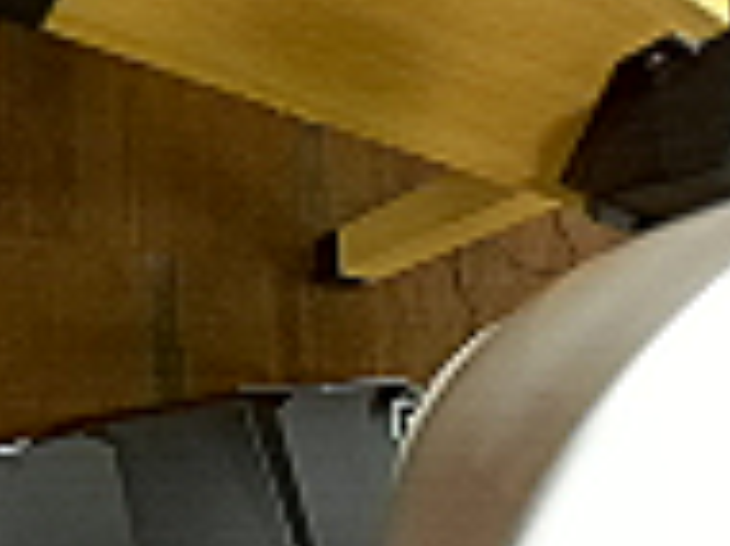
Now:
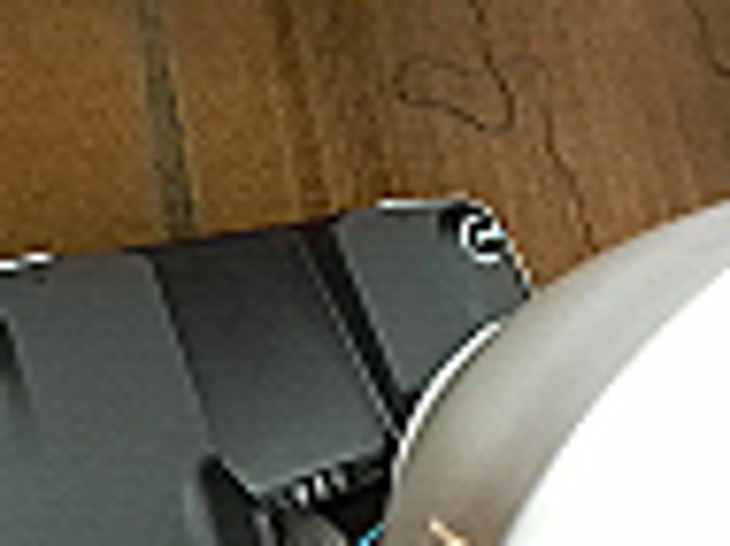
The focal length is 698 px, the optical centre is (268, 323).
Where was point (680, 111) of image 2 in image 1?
hidden
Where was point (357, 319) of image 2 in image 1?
[290, 495]
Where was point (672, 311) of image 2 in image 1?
on the gripper
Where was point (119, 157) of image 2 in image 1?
[94, 296]
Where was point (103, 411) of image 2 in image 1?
out of view
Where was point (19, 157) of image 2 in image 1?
[2, 295]
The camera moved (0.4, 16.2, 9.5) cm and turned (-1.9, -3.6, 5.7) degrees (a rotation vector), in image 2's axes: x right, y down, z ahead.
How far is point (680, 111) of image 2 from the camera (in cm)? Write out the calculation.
Match in image 1: hidden, so can't triangulate
Depth ≈ 147.4 cm
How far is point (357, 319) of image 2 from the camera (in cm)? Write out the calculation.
Match in image 1: (290, 495)
Lens distortion: small
Without the rotation = (290, 495) rotated by (1.9, 3.6, -5.7) degrees = (349, 466)
Parallax in y = 466 - 319 = 147 px
Pixels from centre = 466 - 323 = 143 px
Depth = (focal length · move down - pixels from centre · move ahead) / parallax = (698 · 16.2 - 143 · 9.5) / 147 = (11307.6 - 1358.5) / 147 = 9949.1 / 147 = 67.7 cm
